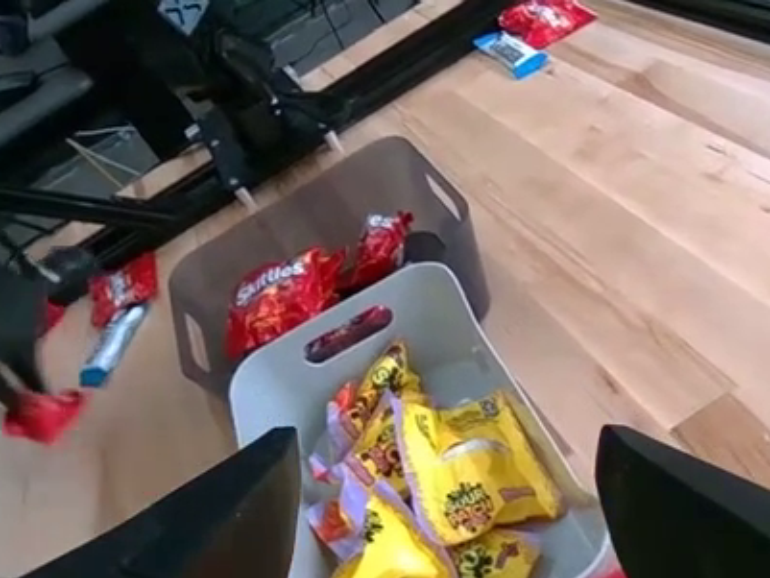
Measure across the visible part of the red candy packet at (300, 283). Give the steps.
Actual size ≈ 9.3 cm
Opposite edges: (227, 326), (343, 259)
Apparent size = √((343 - 227)² + (326 - 259)²) = 134 px
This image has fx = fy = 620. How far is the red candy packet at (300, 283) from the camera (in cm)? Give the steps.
Depth = focal length · actual size / apparent size = 620 · 9.3 / 134 = 43.0 cm
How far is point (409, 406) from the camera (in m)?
0.342
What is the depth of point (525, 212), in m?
0.466
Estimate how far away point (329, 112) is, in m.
0.653
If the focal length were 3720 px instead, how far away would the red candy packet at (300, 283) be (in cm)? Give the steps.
Depth = focal length · actual size / apparent size = 3720 · 9.3 / 134 = 258.2 cm
